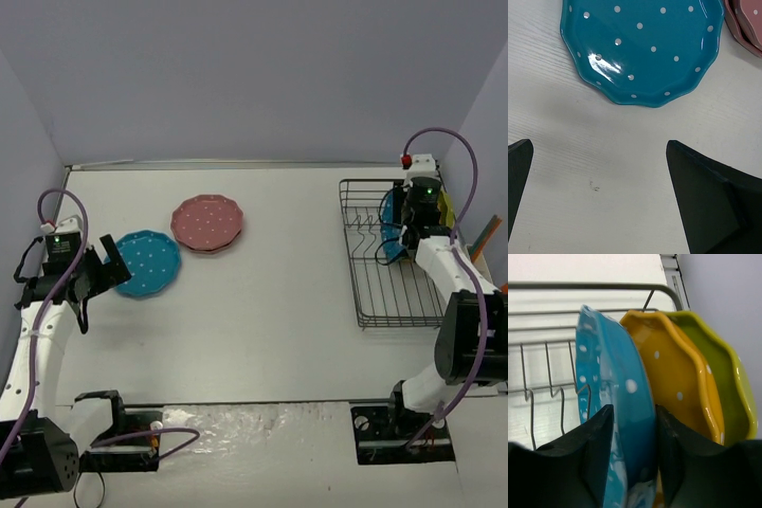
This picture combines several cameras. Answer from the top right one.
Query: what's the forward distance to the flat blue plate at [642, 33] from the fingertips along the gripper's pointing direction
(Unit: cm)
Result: 17 cm
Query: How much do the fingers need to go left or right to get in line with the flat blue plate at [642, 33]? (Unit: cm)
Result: right: 5 cm
